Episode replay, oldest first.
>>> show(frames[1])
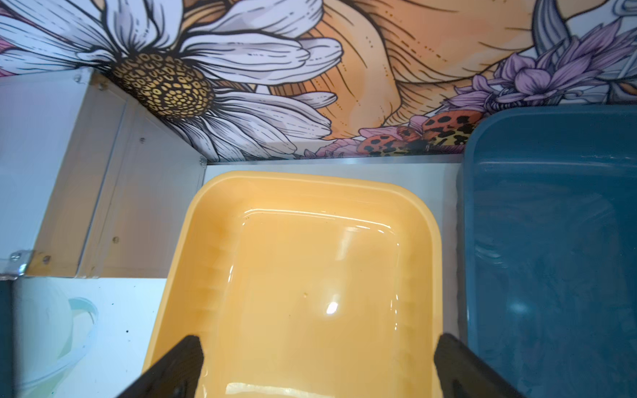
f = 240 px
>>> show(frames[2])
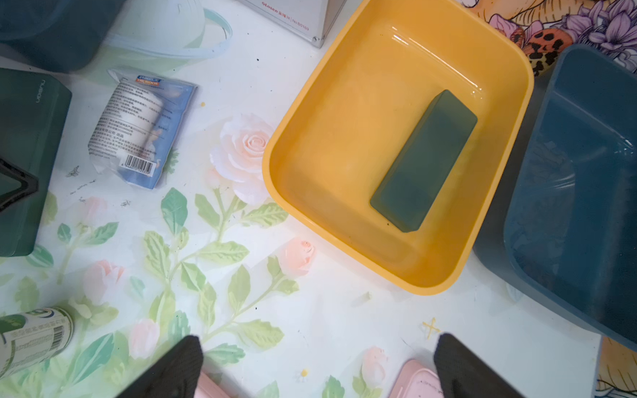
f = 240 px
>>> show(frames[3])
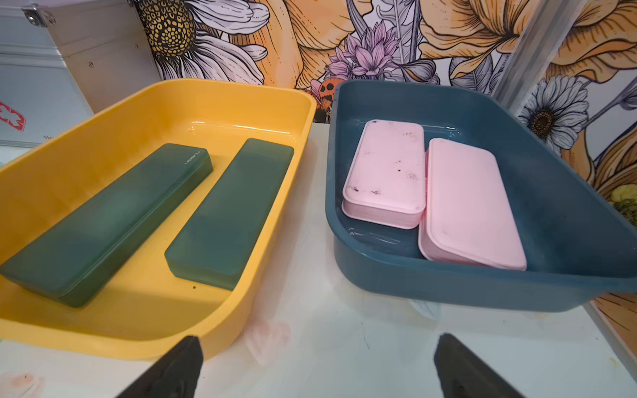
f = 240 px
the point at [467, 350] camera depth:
8.0 cm
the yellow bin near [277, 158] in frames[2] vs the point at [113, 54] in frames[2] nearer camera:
The yellow bin near [277, 158] in frames[2]
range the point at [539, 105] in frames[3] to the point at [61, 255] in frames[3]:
61.6 cm
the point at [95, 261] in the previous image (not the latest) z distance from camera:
27.4 cm
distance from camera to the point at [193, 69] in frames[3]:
43.4 cm
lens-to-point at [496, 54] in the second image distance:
35.3 cm
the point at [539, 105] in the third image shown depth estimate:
38.4 cm
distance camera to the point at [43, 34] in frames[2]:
25.0 cm
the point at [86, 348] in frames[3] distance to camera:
11.5 cm
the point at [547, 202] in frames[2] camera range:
37.6 cm
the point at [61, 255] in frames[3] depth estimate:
20.1 cm
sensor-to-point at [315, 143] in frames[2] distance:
33.7 cm
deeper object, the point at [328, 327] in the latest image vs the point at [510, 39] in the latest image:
The point at [510, 39] in the latest image
